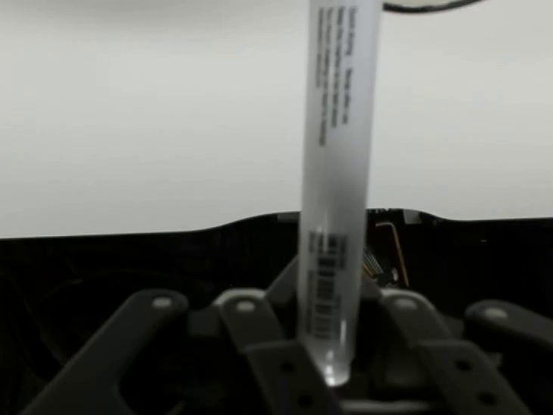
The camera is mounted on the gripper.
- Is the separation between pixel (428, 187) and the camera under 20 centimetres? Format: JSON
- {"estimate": false}
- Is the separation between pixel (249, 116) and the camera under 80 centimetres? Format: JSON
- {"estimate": true}
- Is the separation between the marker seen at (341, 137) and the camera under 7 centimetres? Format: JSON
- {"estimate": false}
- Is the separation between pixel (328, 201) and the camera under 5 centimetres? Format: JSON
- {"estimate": false}
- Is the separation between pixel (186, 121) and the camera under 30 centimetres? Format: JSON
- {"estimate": false}
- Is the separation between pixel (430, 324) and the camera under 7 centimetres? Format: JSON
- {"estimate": false}
